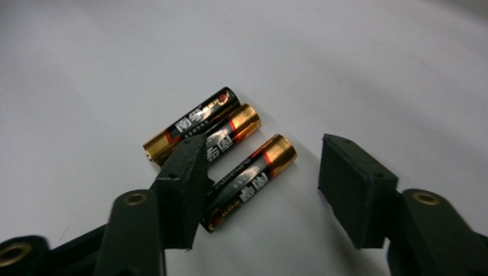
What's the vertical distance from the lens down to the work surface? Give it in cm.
10.6
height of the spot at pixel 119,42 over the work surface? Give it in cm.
0.0
